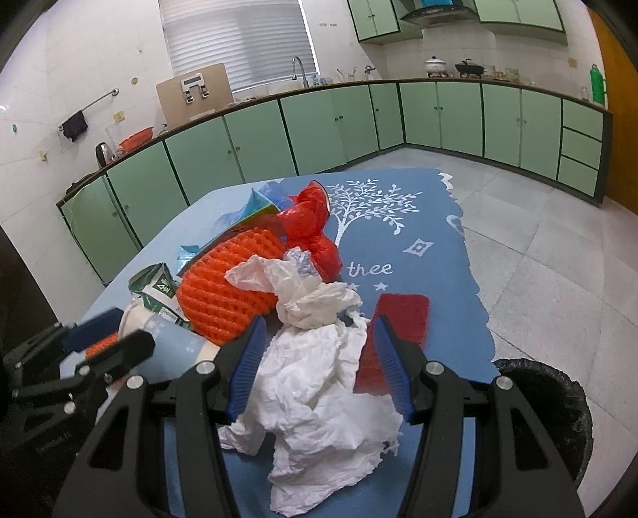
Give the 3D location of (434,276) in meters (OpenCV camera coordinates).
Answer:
(0.107, 0.016, 0.211)

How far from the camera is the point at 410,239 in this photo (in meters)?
0.265

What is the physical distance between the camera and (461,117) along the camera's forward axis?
5.443ft

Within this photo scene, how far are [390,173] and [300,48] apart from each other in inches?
94.41

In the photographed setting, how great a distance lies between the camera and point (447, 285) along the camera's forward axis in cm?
19.9

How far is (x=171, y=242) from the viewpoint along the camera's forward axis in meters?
0.419

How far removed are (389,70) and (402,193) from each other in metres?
3.157

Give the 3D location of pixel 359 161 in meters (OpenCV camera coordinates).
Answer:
(0.372, -0.907, 2.168)

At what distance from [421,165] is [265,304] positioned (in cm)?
206.5

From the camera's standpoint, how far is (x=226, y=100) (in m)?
1.505

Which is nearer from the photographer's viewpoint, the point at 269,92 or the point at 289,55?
the point at 269,92

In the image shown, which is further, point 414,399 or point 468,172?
point 468,172

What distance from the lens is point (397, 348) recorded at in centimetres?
9.0

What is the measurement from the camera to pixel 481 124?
1538 millimetres

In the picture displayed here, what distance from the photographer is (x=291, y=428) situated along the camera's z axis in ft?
0.345

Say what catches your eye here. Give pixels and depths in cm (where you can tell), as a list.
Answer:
- blue mat (420,246): 24.9 cm
- red plastic bag (311,226): 21.4 cm
- orange foam net (226,287)
- black-lined trash bin (562,400)

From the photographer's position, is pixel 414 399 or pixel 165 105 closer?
pixel 414 399

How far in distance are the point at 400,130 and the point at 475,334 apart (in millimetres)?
2658
